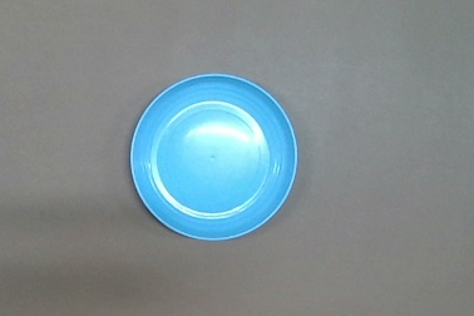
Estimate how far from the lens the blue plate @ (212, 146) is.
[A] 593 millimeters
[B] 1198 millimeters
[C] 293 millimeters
[A] 593 millimeters
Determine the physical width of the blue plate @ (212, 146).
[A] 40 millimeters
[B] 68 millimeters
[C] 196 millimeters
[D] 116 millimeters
[C] 196 millimeters
